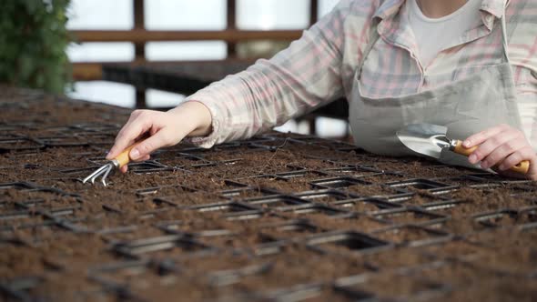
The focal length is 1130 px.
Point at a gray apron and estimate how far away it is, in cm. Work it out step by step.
Pixel: (436, 108)
Opposite edges: (350, 123), (514, 94)
Apparent size = sqrt((514 - 350)**2 + (123 - 94)**2) = 167 px
True size ~ 28.2 cm
Depth = focal length * true size / apparent size = 1130 * 28.2 / 167 = 190.8 cm
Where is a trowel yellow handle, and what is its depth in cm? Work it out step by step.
Pixel: (469, 151)
Opposite edges: (455, 146), (529, 169)
Apparent size = sqrt((529 - 455)**2 + (169 - 146)**2) = 77 px
True size ~ 12.2 cm
Depth = focal length * true size / apparent size = 1130 * 12.2 / 77 = 179.0 cm
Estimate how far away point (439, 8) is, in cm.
198.4
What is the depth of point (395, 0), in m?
2.047
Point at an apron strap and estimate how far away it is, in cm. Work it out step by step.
Pixel: (369, 45)
Opposite edges: (358, 76), (378, 18)
Apparent size = sqrt((378 - 358)**2 + (76 - 18)**2) = 61 px
True size ~ 11.4 cm
Depth = focal length * true size / apparent size = 1130 * 11.4 / 61 = 211.2 cm
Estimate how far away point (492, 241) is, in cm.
142.7
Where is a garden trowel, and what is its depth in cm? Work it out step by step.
Pixel: (440, 142)
Opposite edges: (398, 131), (529, 168)
Apparent size = sqrt((529 - 398)**2 + (168 - 131)**2) = 136 px
True size ~ 22.9 cm
Depth = focal length * true size / apparent size = 1130 * 22.9 / 136 = 190.3 cm
